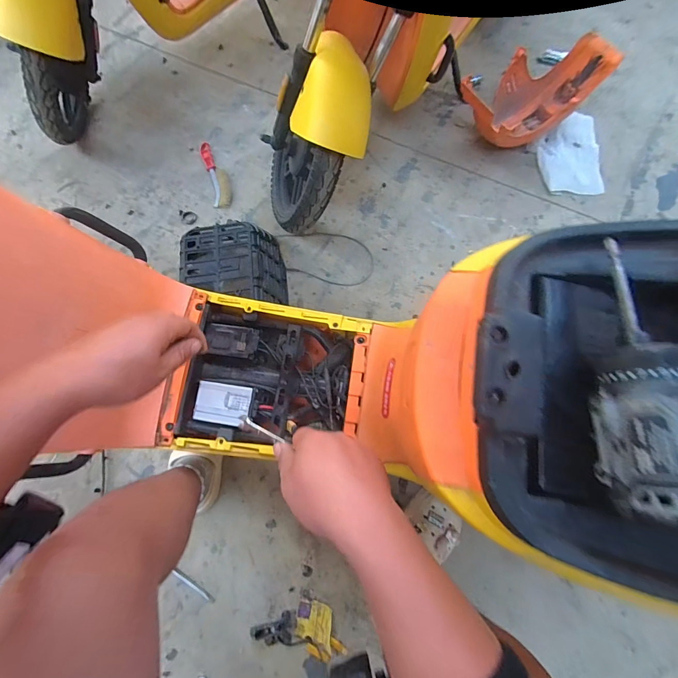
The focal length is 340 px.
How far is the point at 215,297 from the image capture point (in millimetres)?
624

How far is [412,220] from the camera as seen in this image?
1.009 metres

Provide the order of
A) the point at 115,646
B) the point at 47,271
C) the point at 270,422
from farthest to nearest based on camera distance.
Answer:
1. the point at 270,422
2. the point at 47,271
3. the point at 115,646

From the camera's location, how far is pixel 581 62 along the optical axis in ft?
3.327

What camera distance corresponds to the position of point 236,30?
119.1 cm

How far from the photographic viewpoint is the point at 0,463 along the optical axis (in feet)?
0.736

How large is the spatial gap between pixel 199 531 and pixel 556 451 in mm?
750

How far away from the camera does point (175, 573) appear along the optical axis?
2.329 ft

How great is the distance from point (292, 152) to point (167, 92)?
0.676 metres

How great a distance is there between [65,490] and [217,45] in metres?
1.456

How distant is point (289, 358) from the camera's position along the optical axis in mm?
595

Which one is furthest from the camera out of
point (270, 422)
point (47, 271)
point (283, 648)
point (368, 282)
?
point (368, 282)

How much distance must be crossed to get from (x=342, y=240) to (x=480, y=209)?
43.6cm

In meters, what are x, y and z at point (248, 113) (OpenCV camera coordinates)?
(-0.303, -0.751, 1.130)

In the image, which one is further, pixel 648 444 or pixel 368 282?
pixel 368 282

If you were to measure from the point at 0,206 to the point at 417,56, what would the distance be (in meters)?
0.801

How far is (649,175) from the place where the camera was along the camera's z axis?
3.456 feet

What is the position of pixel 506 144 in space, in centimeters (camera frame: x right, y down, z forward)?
(53.0, -61.3, 107.0)

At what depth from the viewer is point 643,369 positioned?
0.200 metres

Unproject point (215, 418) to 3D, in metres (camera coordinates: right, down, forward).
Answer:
(-0.209, 0.136, 0.575)

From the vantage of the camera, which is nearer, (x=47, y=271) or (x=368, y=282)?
(x=47, y=271)

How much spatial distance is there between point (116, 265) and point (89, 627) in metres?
0.441

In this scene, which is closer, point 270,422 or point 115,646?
point 115,646
